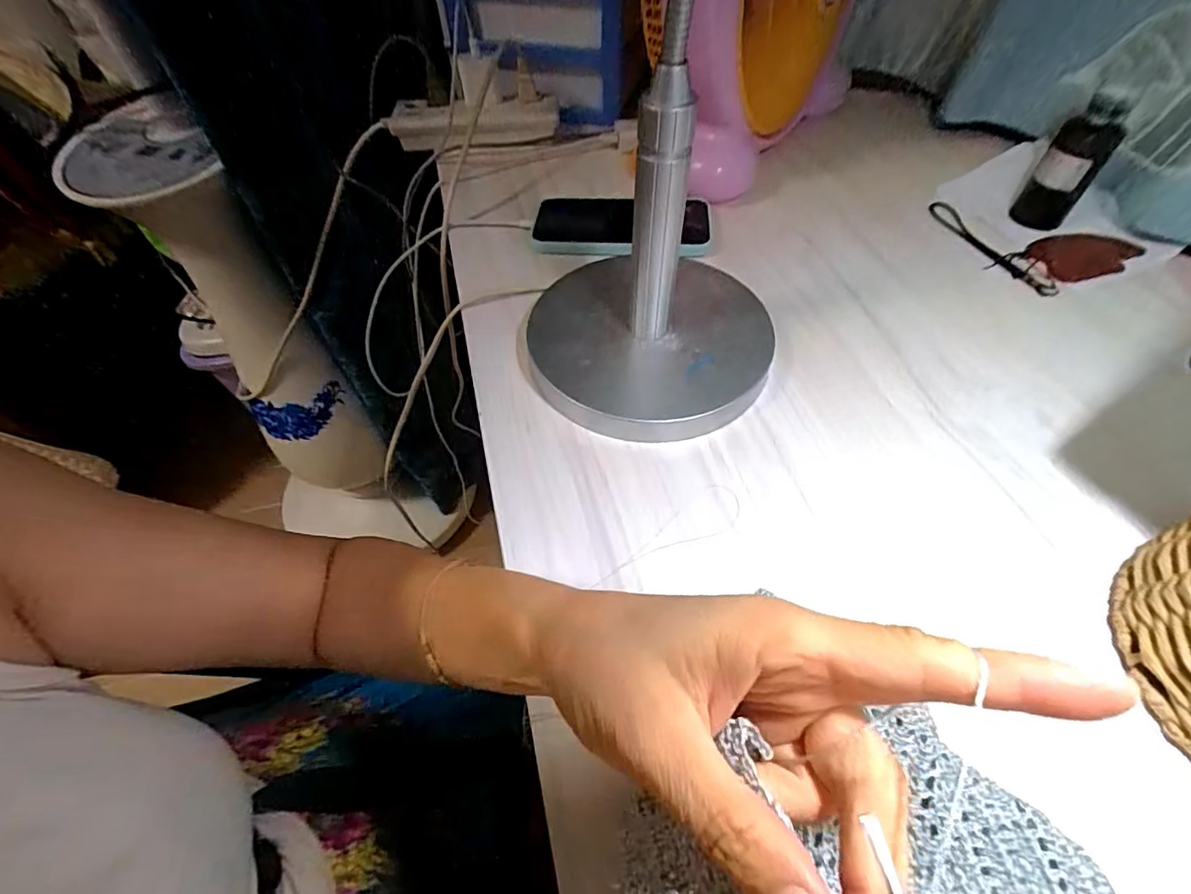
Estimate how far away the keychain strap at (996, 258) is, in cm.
46.6
